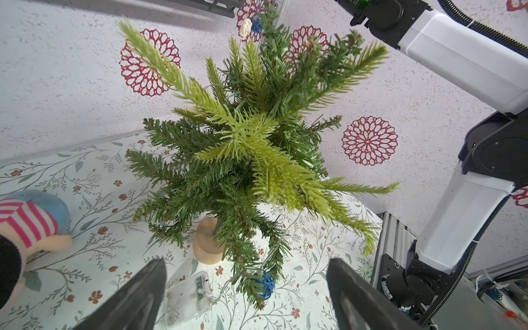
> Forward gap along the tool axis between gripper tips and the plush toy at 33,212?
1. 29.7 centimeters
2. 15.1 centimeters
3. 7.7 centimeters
2. 15.1 centimeters
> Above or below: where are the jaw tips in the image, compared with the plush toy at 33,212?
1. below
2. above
1. below
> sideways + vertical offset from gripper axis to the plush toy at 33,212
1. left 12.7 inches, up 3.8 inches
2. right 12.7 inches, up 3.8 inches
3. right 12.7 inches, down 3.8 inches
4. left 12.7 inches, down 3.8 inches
4. left 12.7 inches, down 3.8 inches
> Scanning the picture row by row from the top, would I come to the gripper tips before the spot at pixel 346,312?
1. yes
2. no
1. yes
